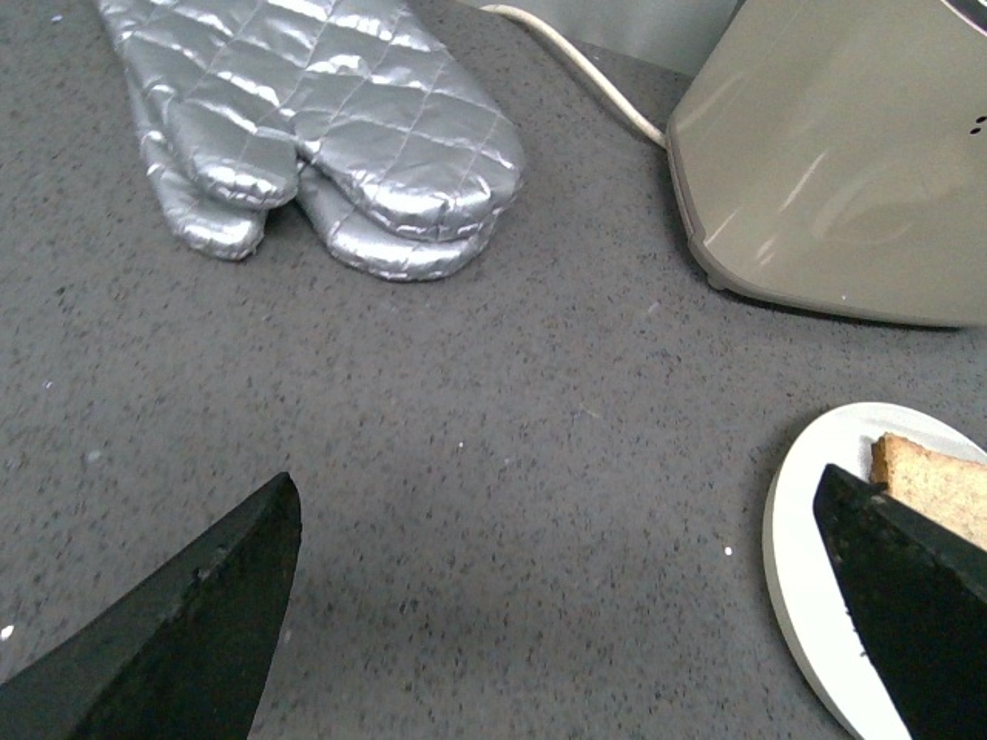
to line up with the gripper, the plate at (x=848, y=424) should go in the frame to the left.
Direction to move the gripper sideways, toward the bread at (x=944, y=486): right.
